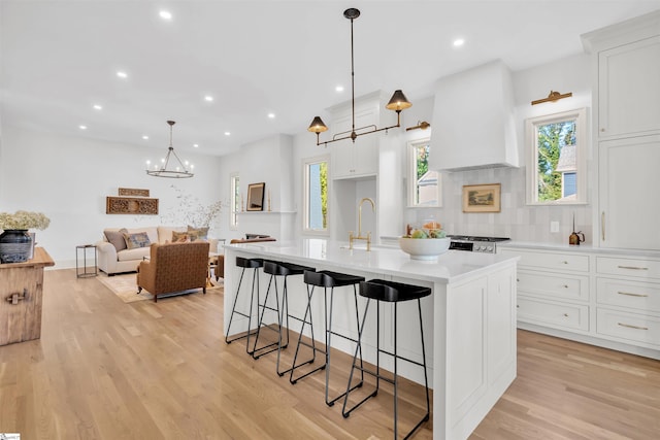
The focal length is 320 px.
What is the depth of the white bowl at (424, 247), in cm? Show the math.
Edge pixels: (400, 245), (449, 246)
True size ~ 32.6 cm
Apparent size = sqrt((449 - 400)**2 + (246 - 245)**2) = 49 px
Distance = focal length * true size / apparent size = 320 * 32.6 / 49 = 212.9 cm
